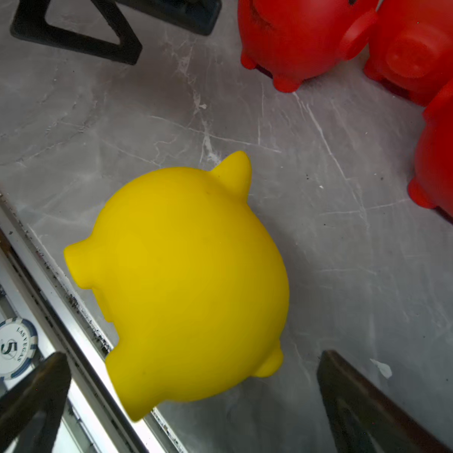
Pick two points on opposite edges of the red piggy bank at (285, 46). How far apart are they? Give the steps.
True size ≈ 10.3 cm
Opposite edges: (242, 46), (364, 46)
Apparent size = 364 - 242 = 122 px
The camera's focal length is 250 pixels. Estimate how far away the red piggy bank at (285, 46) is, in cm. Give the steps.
Distance from the camera = focal length × true size / apparent size = 250 × 10.3 / 122 = 21.1 cm
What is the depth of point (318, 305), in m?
0.183
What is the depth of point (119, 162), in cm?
24.6
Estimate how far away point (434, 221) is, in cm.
19.8
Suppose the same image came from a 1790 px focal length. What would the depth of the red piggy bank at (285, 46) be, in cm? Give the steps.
Distance from the camera = focal length × true size / apparent size = 1790 × 10.3 / 122 = 151.1 cm
